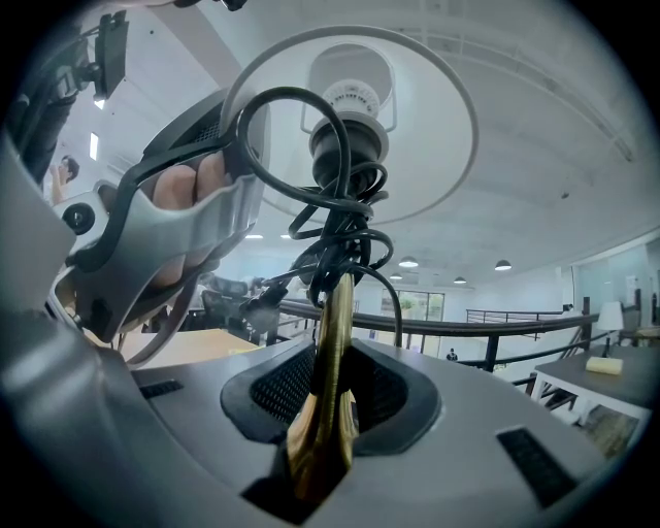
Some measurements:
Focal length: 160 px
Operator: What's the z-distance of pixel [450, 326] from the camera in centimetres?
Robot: 68.4 centimetres
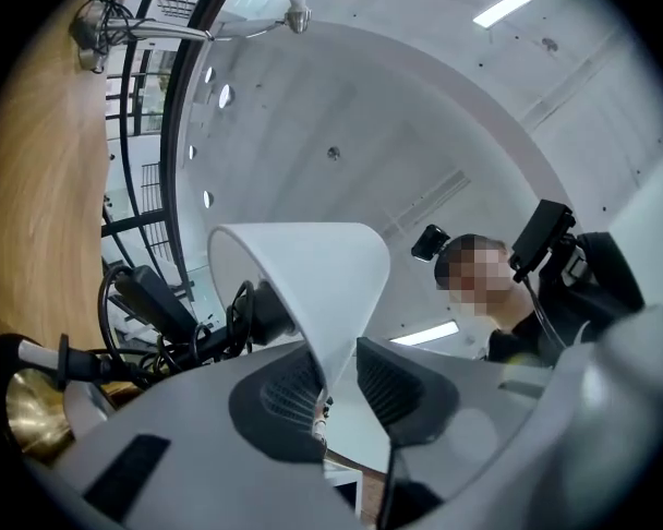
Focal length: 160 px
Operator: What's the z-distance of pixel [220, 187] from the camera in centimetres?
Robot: 459.1 centimetres
